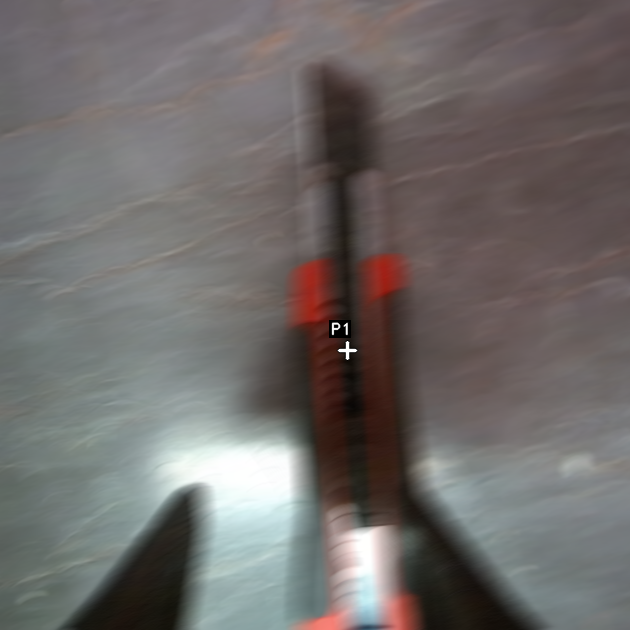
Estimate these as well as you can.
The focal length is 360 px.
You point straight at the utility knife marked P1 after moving 17 millimetres right and 30 millimetres up.
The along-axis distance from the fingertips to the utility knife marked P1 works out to 26 millimetres.
